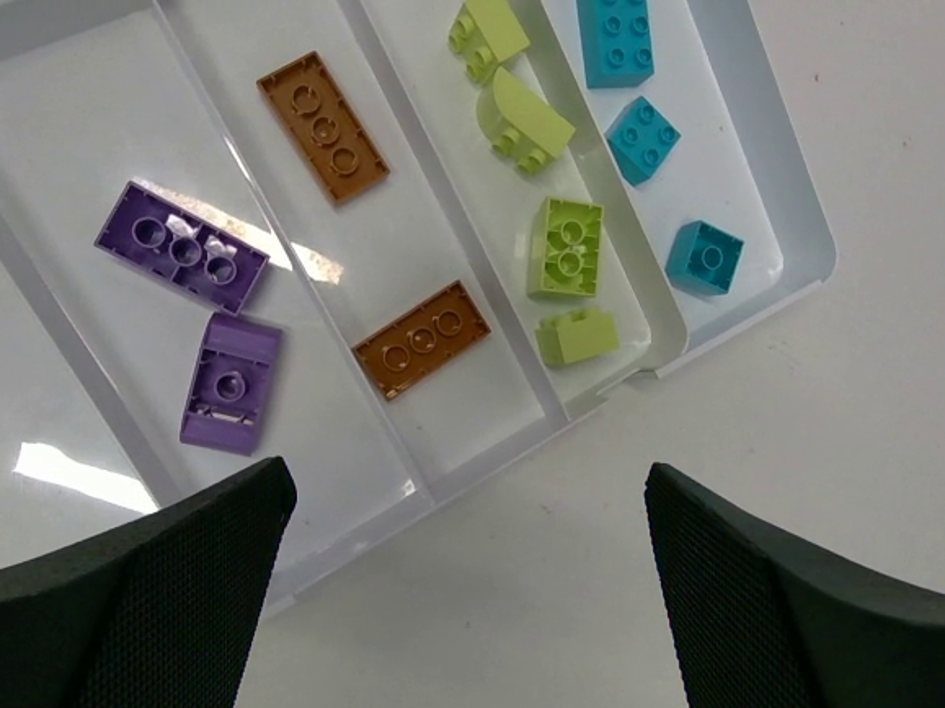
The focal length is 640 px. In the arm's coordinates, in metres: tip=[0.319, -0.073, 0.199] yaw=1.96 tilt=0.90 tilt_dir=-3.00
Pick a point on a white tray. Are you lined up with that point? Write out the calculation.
White tray: at (98, 93)
Going straight down, the gripper lands at: (374, 420)
Offset right in the image ≈ -0.124 m
Offset up in the image ≈ 0.147 m
Image right, in the arm's axes = (cos(yaw), sin(yaw)) = (cos(1.96), sin(1.96)) = (-0.379, 0.925)
Image up, in the arm's axes = (-sin(yaw), cos(yaw)) = (-0.925, -0.379)
Move = offset right · image right + offset up · image up = -0.124 · (-0.379, 0.925) + 0.147 · (-0.925, -0.379) = (-0.089, -0.170) m
Target = tip + move = (0.319, -0.073) + (-0.089, -0.170) = (0.230, -0.243) m
Distance to move = √((-0.089)² + (-0.170)²) = 0.192 m
Lined up (within 0.02 m)? 0.192 ≥ 0.02, so no
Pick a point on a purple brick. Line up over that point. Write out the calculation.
Purple brick: at (168, 243)
Going straight down, the gripper lands at: (374, 420)
Offset right in the image ≈ -0.092 m
Offset up in the image ≈ 0.080 m
Image right, in the arm's axes = (cos(yaw), sin(yaw)) = (cos(1.96), sin(1.96)) = (-0.379, 0.925)
Image up, in the arm's axes = (-sin(yaw), cos(yaw)) = (-0.925, -0.379)
Move = offset right · image right + offset up · image up = -0.092 · (-0.379, 0.925) + 0.080 · (-0.925, -0.379) = (-0.039, -0.115) m
Target = tip + move = (0.319, -0.073) + (-0.039, -0.115) = (0.280, -0.188) m
Distance to move = √((-0.039)² + (-0.115)²) = 0.121 m
Already lined up (within 0.02 m)? 0.121 ≥ 0.02, so no
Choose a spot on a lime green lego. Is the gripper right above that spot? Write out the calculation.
Lime green lego: at (527, 131)
Going straight down, the gripper lands at: (374, 420)
Offset right in the image ≈ 0.068 m
Offset up in the image ≈ 0.143 m
Image right, in the arm's axes = (cos(yaw), sin(yaw)) = (cos(1.96), sin(1.96)) = (-0.379, 0.925)
Image up, in the arm's axes = (-sin(yaw), cos(yaw)) = (-0.925, -0.379)
Move = offset right · image right + offset up · image up = 0.068 · (-0.379, 0.925) + 0.143 · (-0.925, -0.379) = (-0.158, 0.009) m
Target = tip + move = (0.319, -0.073) + (-0.158, 0.009) = (0.161, -0.064) m
Distance to move = √((-0.158)² + 0.009²) = 0.158 m
Lined up (within 0.02 m)? 0.158 ≥ 0.02, so no
